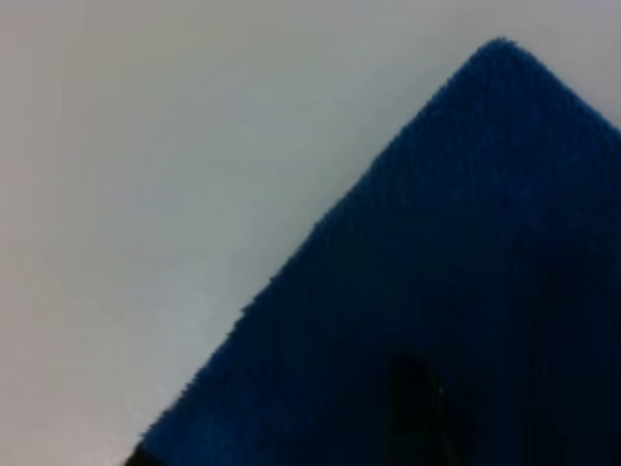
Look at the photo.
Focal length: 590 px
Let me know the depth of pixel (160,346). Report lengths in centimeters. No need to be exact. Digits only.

14

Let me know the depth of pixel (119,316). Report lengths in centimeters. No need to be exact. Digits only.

14

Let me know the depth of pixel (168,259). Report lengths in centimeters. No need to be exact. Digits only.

14

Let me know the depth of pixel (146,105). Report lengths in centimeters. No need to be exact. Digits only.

15

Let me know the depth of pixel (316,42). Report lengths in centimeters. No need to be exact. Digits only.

15

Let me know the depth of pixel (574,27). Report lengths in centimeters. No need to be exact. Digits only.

16

